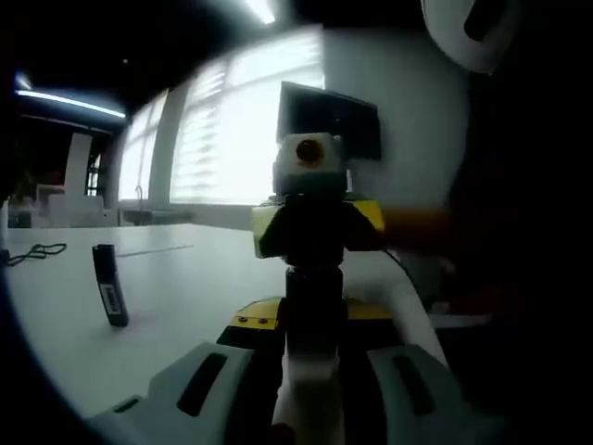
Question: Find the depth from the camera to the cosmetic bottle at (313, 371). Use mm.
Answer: Approx. 94 mm

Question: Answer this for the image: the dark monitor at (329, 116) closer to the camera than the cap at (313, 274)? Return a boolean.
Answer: False

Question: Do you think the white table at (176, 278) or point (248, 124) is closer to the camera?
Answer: The white table at (176, 278)

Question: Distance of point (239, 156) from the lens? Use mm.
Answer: Approx. 1592 mm

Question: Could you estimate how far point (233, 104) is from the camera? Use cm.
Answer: Approx. 162.9 cm

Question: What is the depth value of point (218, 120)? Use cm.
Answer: Approx. 170.1 cm

